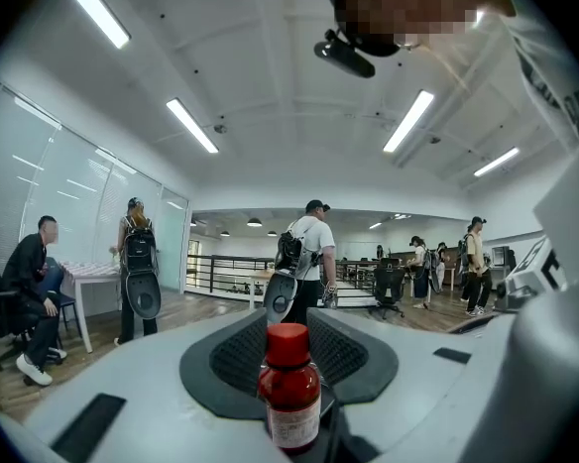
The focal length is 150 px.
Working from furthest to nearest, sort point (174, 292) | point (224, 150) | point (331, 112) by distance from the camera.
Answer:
point (224, 150) > point (174, 292) > point (331, 112)

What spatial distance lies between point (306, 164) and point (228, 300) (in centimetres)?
362.6

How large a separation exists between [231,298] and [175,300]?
1187 mm

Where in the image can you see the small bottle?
(289, 390)

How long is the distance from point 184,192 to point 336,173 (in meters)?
3.647

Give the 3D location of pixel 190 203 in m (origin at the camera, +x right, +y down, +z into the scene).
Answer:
(-2.497, -0.728, 3.355)

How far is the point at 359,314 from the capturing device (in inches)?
94.70

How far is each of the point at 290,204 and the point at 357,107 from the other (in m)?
2.360

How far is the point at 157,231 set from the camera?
2484 millimetres

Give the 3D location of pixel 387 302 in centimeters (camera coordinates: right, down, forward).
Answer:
(171.1, 122.6, 219.7)

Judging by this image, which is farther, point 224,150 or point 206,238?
point 206,238

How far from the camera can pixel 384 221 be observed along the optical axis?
15.732 feet

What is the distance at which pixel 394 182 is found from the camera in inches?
127.67

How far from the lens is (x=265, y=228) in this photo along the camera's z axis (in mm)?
5062

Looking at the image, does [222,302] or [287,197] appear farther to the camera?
[287,197]

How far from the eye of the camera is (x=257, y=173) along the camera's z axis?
3.478 m

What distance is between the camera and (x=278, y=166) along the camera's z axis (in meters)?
3.476

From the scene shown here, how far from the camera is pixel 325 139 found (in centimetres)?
312.2
